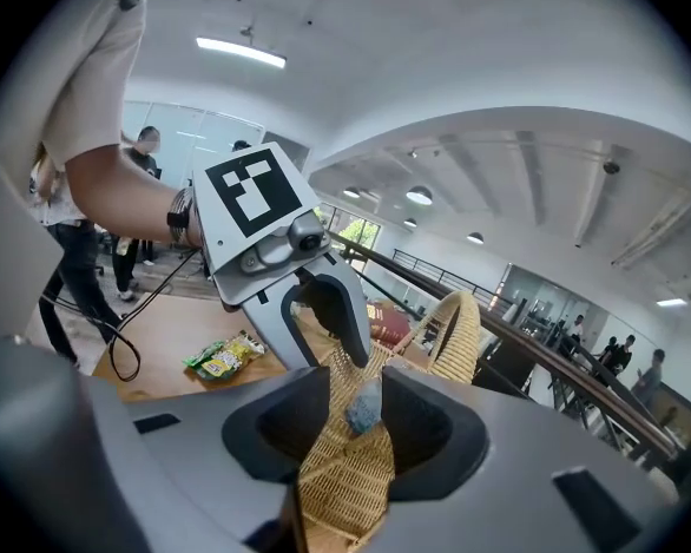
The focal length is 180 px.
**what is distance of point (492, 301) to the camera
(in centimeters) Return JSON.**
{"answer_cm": 427.3}

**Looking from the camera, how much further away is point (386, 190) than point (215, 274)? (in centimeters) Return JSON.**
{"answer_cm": 539.8}

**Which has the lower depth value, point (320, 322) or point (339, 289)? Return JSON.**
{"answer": "point (339, 289)"}

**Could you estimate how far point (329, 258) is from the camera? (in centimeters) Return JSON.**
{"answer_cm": 16.8}

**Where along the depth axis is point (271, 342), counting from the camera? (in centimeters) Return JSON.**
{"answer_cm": 12.3}

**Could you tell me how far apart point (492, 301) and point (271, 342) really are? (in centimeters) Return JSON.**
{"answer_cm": 603.8}

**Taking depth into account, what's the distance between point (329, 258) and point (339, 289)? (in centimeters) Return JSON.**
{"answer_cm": 3.1}

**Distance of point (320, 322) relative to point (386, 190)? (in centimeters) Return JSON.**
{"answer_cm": 620.5}

